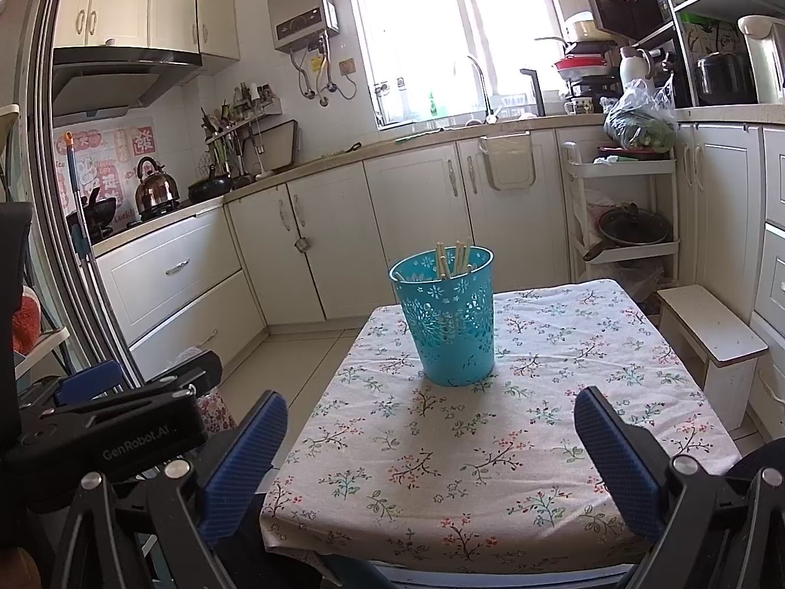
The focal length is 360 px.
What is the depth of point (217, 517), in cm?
6.1
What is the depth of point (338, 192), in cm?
135.3
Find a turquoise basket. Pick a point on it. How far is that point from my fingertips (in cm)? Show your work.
Where the fingertips would meet: pixel (434, 393), depth ≈ 12.9 cm
Turquoise basket: pixel (449, 315), depth ≈ 41.2 cm
Forward = object depth − fingertip depth = 41.2 − 12.9 = 28.3 cm
Right of the fingertips ≈ 1.9 cm
Down from the fingertips ≈ -1.2 cm
Total distance = √(forward² + right² + down²) = √(28.3² + 1.9² + (-1.2)²) = 28.4 cm
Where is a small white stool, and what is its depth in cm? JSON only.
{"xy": [695, 318], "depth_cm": 71.3}
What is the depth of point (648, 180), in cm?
108.8
